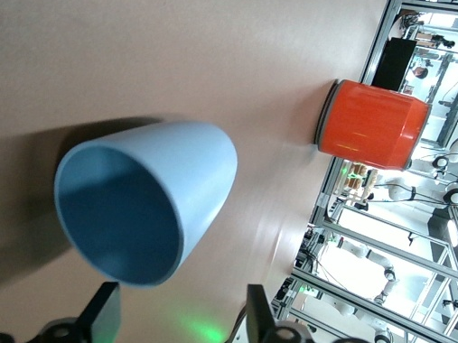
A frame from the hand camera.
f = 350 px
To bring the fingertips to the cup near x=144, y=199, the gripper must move 3 cm left, 4 cm up and 7 cm forward.
